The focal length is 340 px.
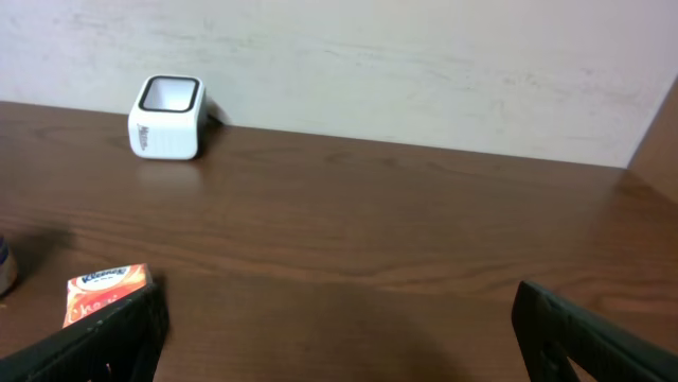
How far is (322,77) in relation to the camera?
1.848ft

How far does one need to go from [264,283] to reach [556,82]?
56.2 centimetres

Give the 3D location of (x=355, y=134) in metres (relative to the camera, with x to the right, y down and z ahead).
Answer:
(0.035, -0.098, 0.614)

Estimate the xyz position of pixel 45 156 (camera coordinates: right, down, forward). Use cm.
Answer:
(-39.2, -4.4, 45.8)

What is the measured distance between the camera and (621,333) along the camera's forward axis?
2.59 inches

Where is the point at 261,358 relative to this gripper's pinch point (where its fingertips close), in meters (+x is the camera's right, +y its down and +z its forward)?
(-0.055, 0.089, 0.157)

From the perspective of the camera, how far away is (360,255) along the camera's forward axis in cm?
35.9

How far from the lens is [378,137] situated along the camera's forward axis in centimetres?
61.6

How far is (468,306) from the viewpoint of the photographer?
12.38 inches

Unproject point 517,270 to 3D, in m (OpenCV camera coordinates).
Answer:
(0.194, 0.086, 0.365)

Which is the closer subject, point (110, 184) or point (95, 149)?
point (110, 184)

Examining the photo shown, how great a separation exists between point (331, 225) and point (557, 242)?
278 millimetres

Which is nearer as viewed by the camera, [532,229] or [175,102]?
[532,229]

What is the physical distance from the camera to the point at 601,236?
0.437 meters

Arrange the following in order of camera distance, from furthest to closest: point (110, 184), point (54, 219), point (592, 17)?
1. point (592, 17)
2. point (110, 184)
3. point (54, 219)

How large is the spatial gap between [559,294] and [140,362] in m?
0.380

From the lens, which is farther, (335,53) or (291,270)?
(335,53)

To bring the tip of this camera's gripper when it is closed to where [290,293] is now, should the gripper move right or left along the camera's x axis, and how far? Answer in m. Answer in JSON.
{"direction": "left", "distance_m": 0.040}

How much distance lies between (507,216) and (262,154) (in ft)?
1.186

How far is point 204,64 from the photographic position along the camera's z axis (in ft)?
1.816

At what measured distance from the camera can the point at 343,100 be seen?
1.909ft

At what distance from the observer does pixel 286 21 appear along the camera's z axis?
0.521 meters

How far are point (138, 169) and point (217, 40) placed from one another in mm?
234

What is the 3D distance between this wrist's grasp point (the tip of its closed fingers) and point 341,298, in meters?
0.222

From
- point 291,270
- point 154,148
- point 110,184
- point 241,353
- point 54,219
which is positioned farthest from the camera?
point 154,148

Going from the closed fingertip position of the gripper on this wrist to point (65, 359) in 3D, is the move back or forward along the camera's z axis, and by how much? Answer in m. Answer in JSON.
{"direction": "back", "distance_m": 0.033}

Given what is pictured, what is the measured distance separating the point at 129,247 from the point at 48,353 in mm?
309
